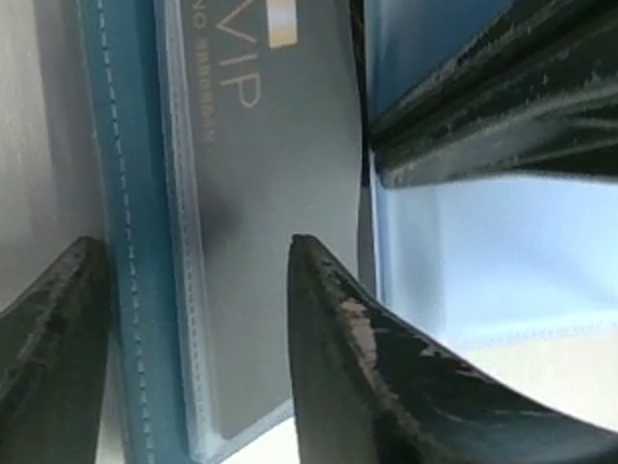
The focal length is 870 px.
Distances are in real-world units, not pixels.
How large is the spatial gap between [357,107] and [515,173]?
0.036 m

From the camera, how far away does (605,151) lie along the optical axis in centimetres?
18.3

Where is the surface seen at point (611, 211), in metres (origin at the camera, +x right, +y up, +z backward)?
(0.071, 0.006, -0.217)

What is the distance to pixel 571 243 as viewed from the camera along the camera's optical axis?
0.215 metres

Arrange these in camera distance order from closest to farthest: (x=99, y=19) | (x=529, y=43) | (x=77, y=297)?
(x=77, y=297) → (x=99, y=19) → (x=529, y=43)

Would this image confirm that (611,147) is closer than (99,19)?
No

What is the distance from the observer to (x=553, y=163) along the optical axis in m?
0.183

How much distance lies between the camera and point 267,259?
0.542 feet

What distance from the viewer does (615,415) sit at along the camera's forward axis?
0.306m

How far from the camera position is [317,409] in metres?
0.109

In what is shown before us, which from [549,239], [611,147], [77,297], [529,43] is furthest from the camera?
[549,239]

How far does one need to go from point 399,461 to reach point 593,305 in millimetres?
163

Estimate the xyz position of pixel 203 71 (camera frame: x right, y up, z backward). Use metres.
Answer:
(-0.018, 0.028, -0.145)

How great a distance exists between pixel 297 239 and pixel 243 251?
0.059ft

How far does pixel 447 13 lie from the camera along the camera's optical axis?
187mm

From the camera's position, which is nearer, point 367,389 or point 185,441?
point 367,389

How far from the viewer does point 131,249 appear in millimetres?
145

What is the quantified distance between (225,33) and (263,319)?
55 mm

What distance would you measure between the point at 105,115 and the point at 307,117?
0.043 meters

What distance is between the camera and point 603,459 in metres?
0.042

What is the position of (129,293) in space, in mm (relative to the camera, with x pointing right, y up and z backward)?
(-31, -10, -147)

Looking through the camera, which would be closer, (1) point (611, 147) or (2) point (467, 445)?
(2) point (467, 445)
